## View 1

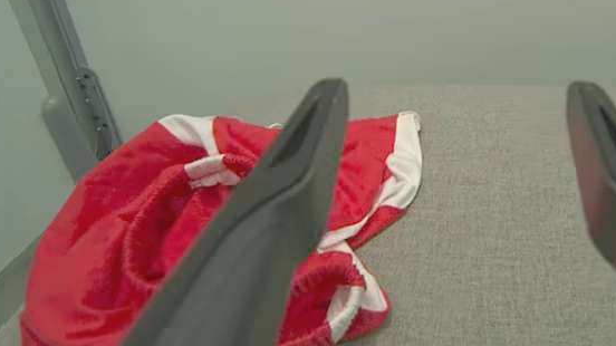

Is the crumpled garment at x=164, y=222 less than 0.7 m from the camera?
Yep.
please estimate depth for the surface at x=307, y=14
From where the picture was taken, the surface at x=307, y=14 is about 0.773 m away.
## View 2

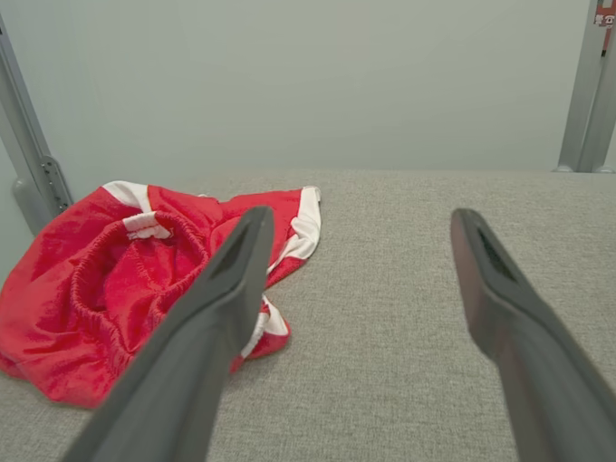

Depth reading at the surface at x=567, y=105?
The distance from the camera to the surface at x=567, y=105 is 0.645 m.
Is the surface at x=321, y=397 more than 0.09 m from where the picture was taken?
Yep.
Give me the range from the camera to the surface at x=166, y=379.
From where the picture was taken, the surface at x=166, y=379 is about 0.070 m away.
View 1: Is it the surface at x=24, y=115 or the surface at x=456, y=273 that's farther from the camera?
Of the surface at x=24, y=115 and the surface at x=456, y=273, the one farther from the camera is the surface at x=24, y=115.
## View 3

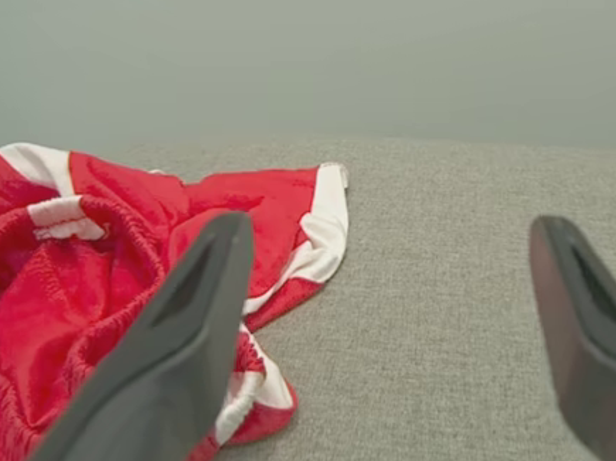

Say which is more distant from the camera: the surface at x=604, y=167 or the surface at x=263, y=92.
Of the two, the surface at x=604, y=167 and the surface at x=263, y=92, the farther is the surface at x=263, y=92.
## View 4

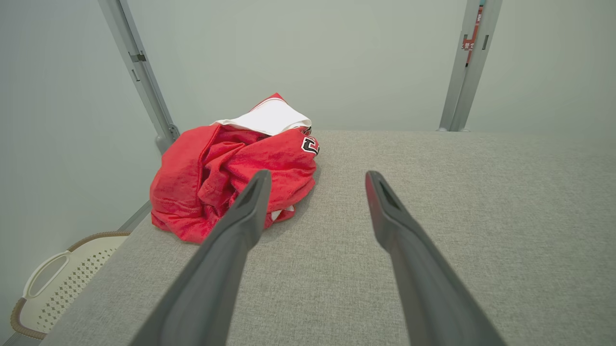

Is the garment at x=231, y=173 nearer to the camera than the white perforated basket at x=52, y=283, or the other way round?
In the depth comparison of the white perforated basket at x=52, y=283 and the garment at x=231, y=173, the closer one is the garment.
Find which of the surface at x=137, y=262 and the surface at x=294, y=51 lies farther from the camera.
Ranking the surface at x=137, y=262 and the surface at x=294, y=51 by depth, the farther comes out as the surface at x=294, y=51.
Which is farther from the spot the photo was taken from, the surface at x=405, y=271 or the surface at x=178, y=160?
Of the pair the surface at x=405, y=271 and the surface at x=178, y=160, the one farther out is the surface at x=178, y=160.
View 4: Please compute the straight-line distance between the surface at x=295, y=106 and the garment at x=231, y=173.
Between the surface at x=295, y=106 and the garment at x=231, y=173, the distance is 0.552 m.
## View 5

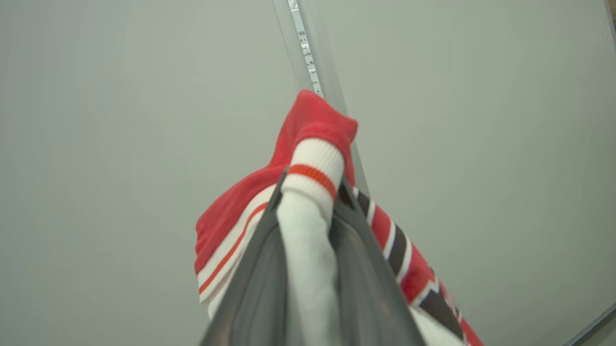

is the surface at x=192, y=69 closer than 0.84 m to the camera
Yep.
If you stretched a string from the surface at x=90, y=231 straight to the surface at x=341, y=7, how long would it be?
The actual distance between the surface at x=90, y=231 and the surface at x=341, y=7 is close to 0.571 m.
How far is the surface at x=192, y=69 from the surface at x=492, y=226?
The surface at x=192, y=69 and the surface at x=492, y=226 are 0.720 m apart.
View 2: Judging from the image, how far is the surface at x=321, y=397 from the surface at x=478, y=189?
Going straight from the surface at x=321, y=397 to the surface at x=478, y=189 covers 0.254 m.
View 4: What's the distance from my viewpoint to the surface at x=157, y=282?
The range from the camera to the surface at x=157, y=282 is 0.229 m.
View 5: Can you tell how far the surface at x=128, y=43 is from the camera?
The range from the camera to the surface at x=128, y=43 is 0.409 m.
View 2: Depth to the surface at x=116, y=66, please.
The distance between the camera and the surface at x=116, y=66 comes out to 0.761 m.
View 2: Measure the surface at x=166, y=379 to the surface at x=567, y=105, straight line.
Measured in 3D, the distance from the surface at x=166, y=379 to the surface at x=567, y=105 is 0.748 m.
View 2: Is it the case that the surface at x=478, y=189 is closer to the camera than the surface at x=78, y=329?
Nope.
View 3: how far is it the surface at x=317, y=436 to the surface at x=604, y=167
Between the surface at x=317, y=436 and the surface at x=604, y=167, the distance is 0.253 m.
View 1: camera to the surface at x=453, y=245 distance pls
Along the camera's viewing axis, the surface at x=453, y=245 is 0.297 m out.
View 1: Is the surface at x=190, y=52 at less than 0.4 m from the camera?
Nope.
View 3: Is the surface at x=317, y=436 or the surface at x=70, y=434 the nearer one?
The nearer to the camera, of the surface at x=317, y=436 and the surface at x=70, y=434, is the surface at x=70, y=434.
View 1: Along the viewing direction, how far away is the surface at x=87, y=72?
The distance between the camera and the surface at x=87, y=72 comes out to 0.957 m.
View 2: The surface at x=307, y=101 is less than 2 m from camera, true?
Yep.
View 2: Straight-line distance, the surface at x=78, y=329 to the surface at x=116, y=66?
From the surface at x=78, y=329 to the surface at x=116, y=66 it is 0.621 m.
